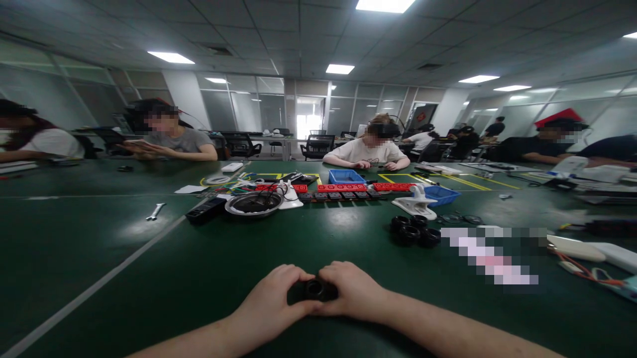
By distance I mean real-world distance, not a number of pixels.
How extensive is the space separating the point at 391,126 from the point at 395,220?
2.793 feet

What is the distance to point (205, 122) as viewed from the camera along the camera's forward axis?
5085 mm

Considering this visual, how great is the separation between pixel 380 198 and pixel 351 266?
1.291 ft

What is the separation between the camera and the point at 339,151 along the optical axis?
1.13 metres

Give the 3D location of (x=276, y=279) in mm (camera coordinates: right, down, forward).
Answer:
(-56, 183, 216)

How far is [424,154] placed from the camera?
2.73 m

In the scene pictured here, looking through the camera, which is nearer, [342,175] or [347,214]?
[347,214]

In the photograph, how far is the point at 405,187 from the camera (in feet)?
2.10

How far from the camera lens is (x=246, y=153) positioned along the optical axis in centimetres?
266.9

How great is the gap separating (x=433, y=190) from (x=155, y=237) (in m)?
0.93

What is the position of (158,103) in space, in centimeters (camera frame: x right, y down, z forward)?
(-96.4, -63.7, 94.7)

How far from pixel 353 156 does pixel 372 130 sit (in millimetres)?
256

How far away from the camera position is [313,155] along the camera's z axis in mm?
2646

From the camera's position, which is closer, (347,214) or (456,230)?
(347,214)

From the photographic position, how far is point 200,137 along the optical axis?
3.689 ft

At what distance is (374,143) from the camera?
1.06 m

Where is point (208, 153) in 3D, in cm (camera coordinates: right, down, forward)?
(-77.7, -26.8, 112.3)

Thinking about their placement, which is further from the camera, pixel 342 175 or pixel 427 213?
pixel 342 175

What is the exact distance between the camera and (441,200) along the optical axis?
565 millimetres

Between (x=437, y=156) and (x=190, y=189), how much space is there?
3.87 m

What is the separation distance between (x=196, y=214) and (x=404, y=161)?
1240 millimetres
